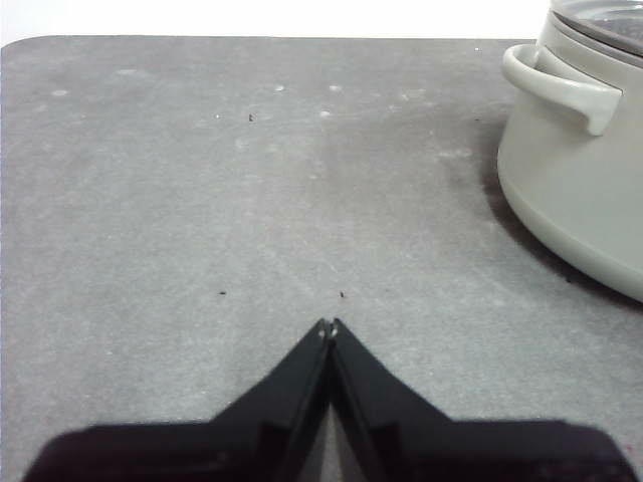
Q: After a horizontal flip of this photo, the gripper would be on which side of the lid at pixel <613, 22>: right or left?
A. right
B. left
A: A
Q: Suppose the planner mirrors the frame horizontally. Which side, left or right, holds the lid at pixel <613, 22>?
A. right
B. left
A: B
